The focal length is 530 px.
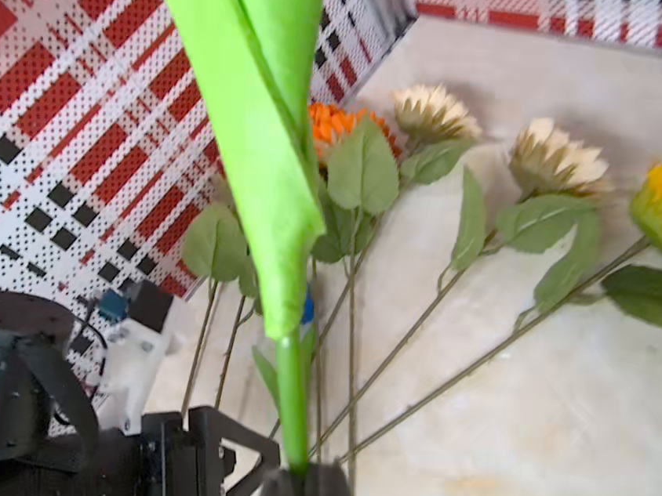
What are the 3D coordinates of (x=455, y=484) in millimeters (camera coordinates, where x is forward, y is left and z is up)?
(405, -90, -160)

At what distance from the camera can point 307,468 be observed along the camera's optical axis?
95 millimetres

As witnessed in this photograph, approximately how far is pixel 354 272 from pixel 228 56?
45.1 cm

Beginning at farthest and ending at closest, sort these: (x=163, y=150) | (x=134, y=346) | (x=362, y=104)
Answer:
(x=362, y=104)
(x=163, y=150)
(x=134, y=346)

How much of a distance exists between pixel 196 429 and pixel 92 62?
0.35 m

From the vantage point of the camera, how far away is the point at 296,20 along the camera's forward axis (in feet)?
0.25

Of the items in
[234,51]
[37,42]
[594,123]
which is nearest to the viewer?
[234,51]

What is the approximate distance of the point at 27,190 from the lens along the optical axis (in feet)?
1.62

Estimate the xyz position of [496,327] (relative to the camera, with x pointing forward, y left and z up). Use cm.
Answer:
(44.9, -13.5, -6.0)

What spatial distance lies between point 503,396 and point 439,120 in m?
0.25

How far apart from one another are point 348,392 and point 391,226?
162 millimetres

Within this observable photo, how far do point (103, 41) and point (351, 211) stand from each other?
0.29 m

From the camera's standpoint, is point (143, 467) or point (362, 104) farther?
point (362, 104)

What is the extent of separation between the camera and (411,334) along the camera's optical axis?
47.5cm

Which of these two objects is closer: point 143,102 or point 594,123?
point 594,123

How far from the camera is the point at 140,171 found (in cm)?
57.2

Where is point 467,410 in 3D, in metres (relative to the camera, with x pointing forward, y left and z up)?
(0.426, -0.105, -0.116)

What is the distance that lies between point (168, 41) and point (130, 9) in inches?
1.96

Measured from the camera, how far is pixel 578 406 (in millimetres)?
398

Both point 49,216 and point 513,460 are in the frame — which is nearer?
point 513,460

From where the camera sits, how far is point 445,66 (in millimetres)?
629

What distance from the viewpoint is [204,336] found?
57.0cm

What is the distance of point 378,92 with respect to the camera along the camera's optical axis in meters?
0.66
